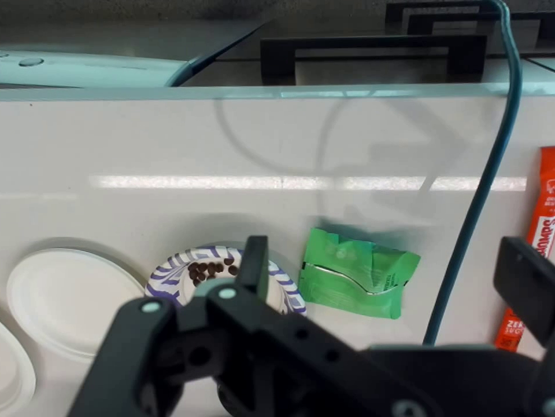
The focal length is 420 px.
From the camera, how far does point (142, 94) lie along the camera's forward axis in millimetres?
343

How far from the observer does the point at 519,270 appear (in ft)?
0.454

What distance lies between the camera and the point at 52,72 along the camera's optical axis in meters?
0.415

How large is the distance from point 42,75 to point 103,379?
1.330 ft

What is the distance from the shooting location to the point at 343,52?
434 millimetres

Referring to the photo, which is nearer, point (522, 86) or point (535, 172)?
point (522, 86)

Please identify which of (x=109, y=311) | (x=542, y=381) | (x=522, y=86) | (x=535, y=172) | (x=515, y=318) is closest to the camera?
(x=542, y=381)

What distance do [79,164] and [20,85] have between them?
10.0 centimetres

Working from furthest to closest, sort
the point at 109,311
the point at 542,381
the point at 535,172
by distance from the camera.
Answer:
the point at 109,311 → the point at 535,172 → the point at 542,381

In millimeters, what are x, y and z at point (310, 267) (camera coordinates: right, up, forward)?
(31, -54, 386)

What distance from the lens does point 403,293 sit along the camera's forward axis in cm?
39.6

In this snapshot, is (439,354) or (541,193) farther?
(541,193)

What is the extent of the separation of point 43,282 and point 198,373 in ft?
1.253

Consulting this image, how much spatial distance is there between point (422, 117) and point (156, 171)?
0.221 m

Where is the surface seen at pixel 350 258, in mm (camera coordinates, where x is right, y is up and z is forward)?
(64, -43, 365)

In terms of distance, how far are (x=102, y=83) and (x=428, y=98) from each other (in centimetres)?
28.8

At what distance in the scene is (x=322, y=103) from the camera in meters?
0.322

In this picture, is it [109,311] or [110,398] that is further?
[109,311]

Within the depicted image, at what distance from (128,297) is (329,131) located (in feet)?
0.857

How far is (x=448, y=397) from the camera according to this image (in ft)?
0.261

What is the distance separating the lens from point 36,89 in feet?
1.180

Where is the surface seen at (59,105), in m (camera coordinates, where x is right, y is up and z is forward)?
(-0.173, 0.082, 0.348)

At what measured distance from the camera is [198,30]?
837mm
